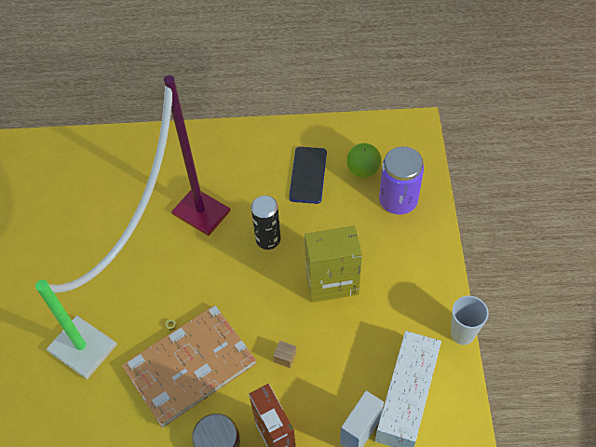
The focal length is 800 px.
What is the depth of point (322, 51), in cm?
301.9
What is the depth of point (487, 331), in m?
2.401
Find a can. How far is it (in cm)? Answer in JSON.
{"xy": [265, 222], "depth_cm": 158.4}
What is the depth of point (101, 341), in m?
1.567
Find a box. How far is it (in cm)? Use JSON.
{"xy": [408, 391], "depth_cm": 143.8}
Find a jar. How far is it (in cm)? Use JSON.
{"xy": [400, 180], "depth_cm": 161.0}
